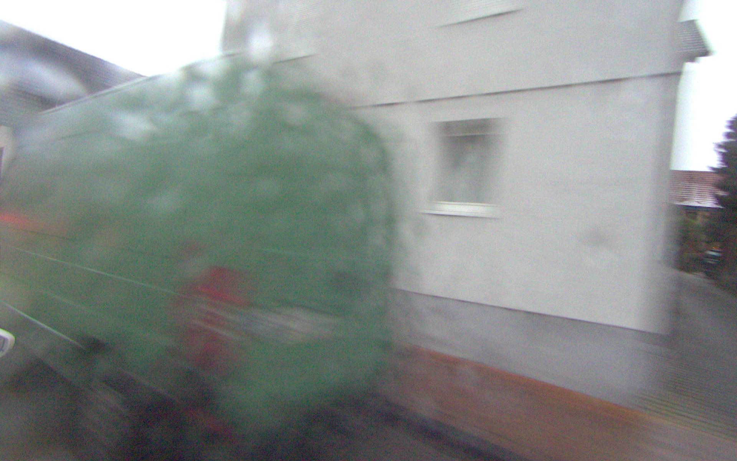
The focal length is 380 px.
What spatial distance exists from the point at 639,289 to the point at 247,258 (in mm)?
4153

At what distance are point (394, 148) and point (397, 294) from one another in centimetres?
114

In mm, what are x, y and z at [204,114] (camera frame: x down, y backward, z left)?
(-628, -1960, 856)

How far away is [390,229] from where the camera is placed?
9.77 ft

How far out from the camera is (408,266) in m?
3.14

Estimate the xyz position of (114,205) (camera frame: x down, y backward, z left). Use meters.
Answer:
(-0.20, -2.25, 1.52)

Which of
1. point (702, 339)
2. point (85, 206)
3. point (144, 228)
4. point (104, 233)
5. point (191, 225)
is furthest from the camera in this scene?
point (702, 339)

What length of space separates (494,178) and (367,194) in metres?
3.03

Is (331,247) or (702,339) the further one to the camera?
(702,339)

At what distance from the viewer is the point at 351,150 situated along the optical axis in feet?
8.41

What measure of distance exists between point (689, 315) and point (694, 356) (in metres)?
4.51

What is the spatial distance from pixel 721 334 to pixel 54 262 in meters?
11.0

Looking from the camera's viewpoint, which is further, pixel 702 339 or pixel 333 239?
pixel 702 339

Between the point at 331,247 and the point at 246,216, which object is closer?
the point at 246,216

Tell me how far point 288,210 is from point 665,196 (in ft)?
13.3

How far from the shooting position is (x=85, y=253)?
2.37 m

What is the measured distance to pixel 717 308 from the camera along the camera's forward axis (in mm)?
11272

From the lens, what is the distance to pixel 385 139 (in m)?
2.96

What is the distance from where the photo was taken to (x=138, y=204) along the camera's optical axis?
2.11 metres

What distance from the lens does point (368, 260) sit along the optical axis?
107 inches

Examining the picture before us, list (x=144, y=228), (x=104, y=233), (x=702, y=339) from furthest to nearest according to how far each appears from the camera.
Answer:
(x=702, y=339) > (x=104, y=233) > (x=144, y=228)

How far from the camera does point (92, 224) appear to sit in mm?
2346

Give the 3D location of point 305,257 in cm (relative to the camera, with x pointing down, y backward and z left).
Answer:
(9, -219, 38)
